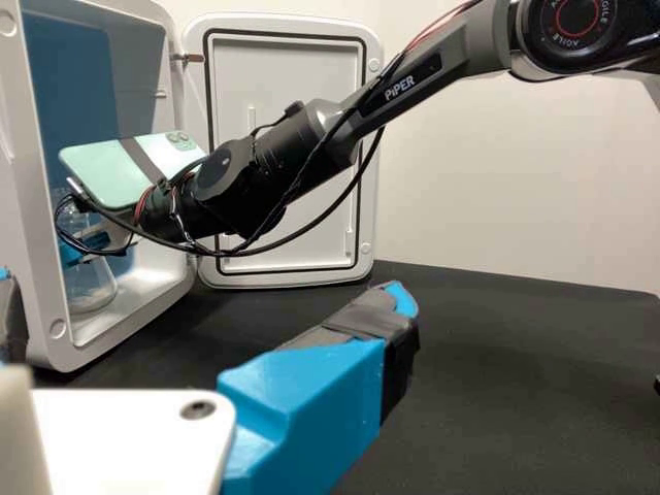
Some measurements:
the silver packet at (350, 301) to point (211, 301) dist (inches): silver packet not visible
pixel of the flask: (88, 279)
